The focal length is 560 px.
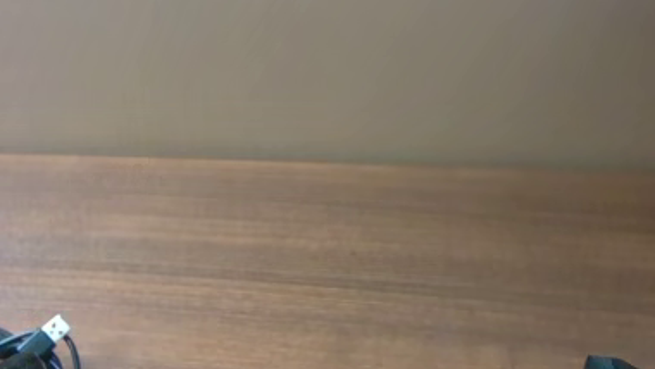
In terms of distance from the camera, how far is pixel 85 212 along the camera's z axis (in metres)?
0.546

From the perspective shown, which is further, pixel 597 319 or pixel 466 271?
pixel 466 271

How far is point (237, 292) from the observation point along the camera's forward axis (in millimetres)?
427

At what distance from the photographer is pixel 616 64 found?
578 millimetres

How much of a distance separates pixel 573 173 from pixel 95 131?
0.556 meters

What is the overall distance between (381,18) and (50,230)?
386mm

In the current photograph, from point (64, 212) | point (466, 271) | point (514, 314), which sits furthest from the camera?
point (64, 212)

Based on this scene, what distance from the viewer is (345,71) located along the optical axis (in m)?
0.610

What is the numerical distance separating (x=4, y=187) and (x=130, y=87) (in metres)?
0.174

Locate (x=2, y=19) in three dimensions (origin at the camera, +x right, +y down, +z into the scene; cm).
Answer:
(-36.8, -18.6, 62.2)

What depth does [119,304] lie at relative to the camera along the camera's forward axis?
416 mm

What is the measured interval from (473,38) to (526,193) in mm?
169

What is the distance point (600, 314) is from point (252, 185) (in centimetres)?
35.0

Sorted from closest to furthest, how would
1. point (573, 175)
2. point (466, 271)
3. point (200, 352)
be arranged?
point (200, 352) < point (466, 271) < point (573, 175)

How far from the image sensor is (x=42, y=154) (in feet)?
2.280

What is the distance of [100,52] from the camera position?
62.9cm

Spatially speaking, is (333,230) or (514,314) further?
(333,230)

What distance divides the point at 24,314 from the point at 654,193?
22.68 inches

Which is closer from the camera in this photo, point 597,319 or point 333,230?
point 597,319

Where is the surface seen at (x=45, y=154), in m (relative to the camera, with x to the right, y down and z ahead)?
(-0.354, -0.038, 0.695)

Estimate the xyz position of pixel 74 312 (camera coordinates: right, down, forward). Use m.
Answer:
(-0.185, 0.094, 0.408)

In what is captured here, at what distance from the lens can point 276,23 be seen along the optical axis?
1.949 ft

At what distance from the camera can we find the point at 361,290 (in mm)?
427
